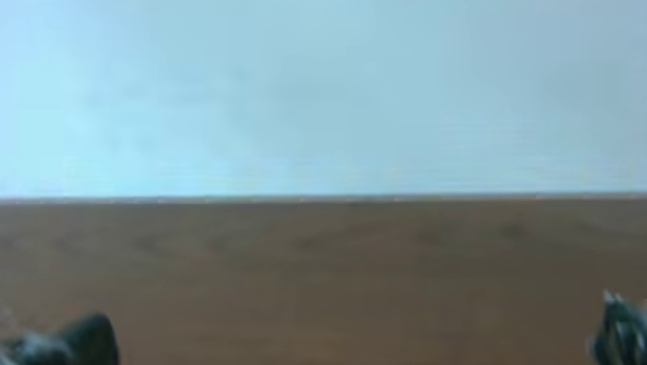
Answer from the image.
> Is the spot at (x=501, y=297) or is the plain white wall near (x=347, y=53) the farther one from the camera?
plain white wall near (x=347, y=53)
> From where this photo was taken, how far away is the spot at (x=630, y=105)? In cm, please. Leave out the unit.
51.9
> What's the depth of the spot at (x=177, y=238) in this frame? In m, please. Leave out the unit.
0.568
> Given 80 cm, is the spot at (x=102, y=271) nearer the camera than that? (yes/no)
yes
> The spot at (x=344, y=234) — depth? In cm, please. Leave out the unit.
53.9
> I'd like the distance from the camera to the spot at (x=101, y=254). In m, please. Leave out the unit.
0.551
